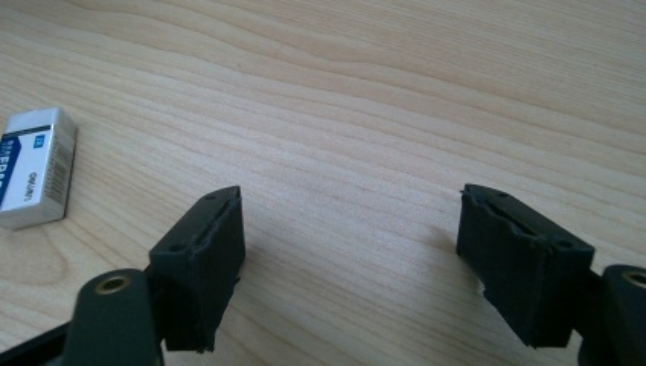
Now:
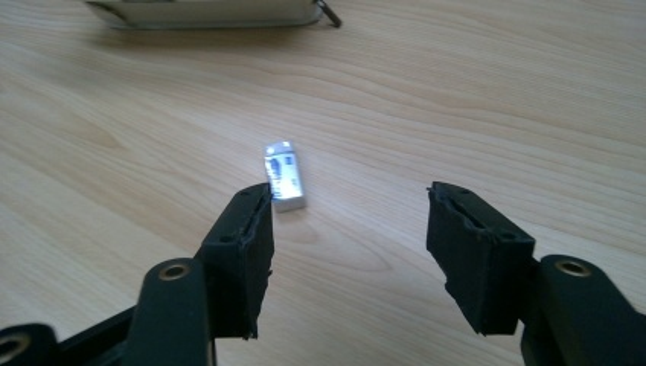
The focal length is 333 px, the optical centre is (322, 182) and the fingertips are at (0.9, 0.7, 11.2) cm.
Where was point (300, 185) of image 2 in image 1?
[43, 183]
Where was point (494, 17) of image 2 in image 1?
out of view
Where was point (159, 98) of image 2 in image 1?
out of view
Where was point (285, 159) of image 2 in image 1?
[37, 139]
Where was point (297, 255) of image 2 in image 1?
[21, 308]
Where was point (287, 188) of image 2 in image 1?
[18, 188]
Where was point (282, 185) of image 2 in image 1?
[11, 183]
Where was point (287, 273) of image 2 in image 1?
out of view
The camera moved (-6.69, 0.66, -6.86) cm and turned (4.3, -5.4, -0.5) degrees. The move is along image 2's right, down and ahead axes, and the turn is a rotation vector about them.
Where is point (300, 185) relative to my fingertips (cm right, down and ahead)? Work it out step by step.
Match in image 1: (43, 183)
Lens distortion: small
Without the rotation = (43, 183) rotated by (-4.3, 5.4, 0.5) degrees = (92, 205)
Shift in x = 92 - 300 = -208 px
Pixels from centre = 92 - 322 = -230 px
Depth = (focal length × move right - pixels from centre × move ahead) / shift = (333 × (-6.69) - (-230) × (-6.86)) / (-208) = (-2227.77 - 1577.8) / (-208) = -3805.57 / (-208) = 18.3 cm
Right of the camera = (x - centre x) × depth / focal length = (300 - 322) × 18.3 / 333 = -1.2 cm
Down from the camera = (y - centre y) × depth / focal length = (185 - 182) × 18.3 / 333 = 0.2 cm
From the fingertips = (right, down, depth) - fingertips = (-1.2, 0.2, 18.3) - (0.9, 0.7, 11.2) = (-2.1, -0.5, 7.1) cm
Between the fingers? no
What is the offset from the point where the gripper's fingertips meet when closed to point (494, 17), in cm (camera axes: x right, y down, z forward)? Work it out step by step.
Match in image 1: out of view, so can't triangulate
Depth ≈ 27.6 cm
Right of the camera ≈ 14.4 cm
Down from the camera ≈ -13.9 cm
From the fingertips = (right, down, depth) - fingertips = (14.4, -13.9, 27.6) - (0.9, 0.7, 11.2) = (13.5, -14.6, 16.4) cm
Between the fingers? no
